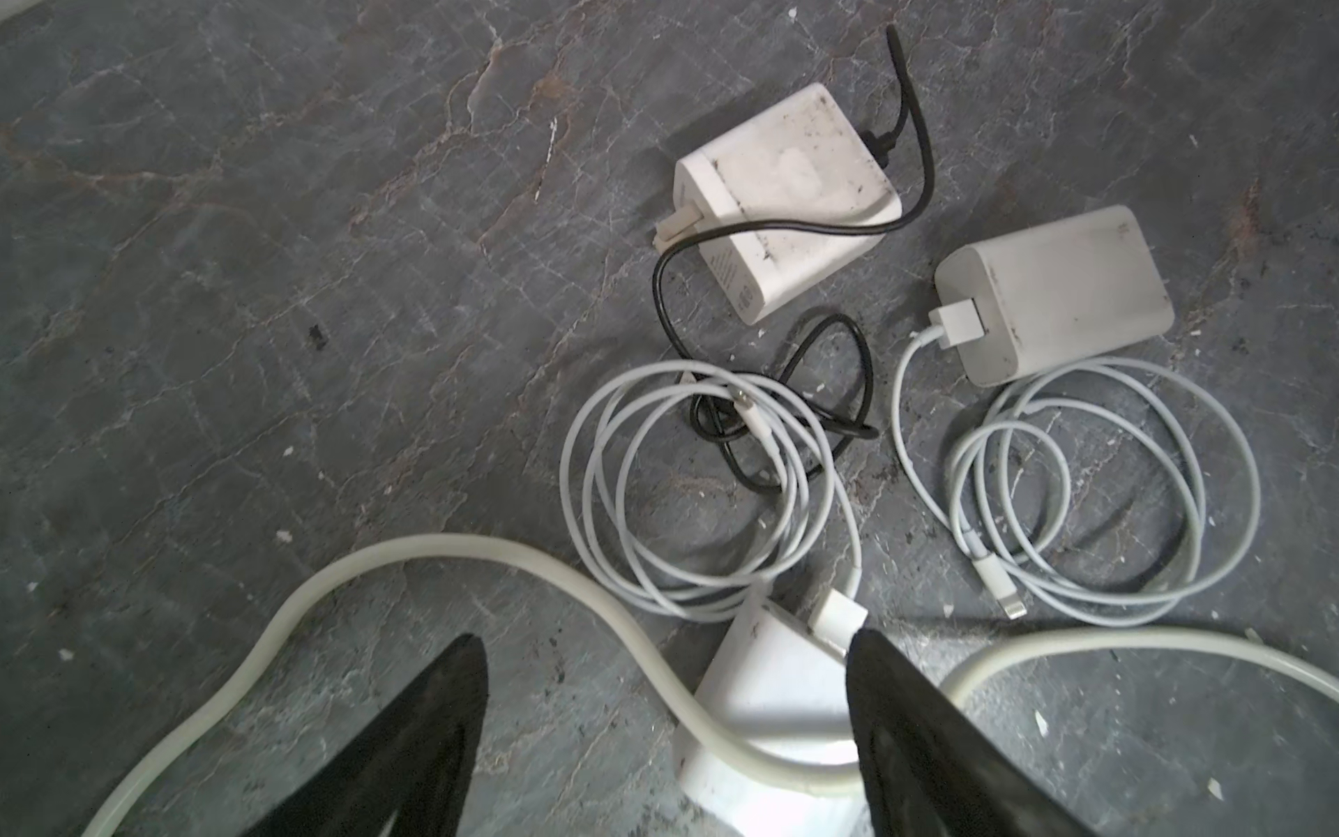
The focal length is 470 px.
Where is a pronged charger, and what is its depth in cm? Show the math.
Position in the image: (1054, 311)
Edges: (939, 328), (1154, 264)
Size in pixels = √((1154 − 939)² + (328 − 264)²) = 224 px
Actual size ≈ 7.3 cm
Distance = focal length × actual size ÷ size in pixels = 470 × 7.3 ÷ 224 = 15.3 cm
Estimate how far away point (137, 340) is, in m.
0.166
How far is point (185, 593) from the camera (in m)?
0.154
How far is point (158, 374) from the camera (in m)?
0.165
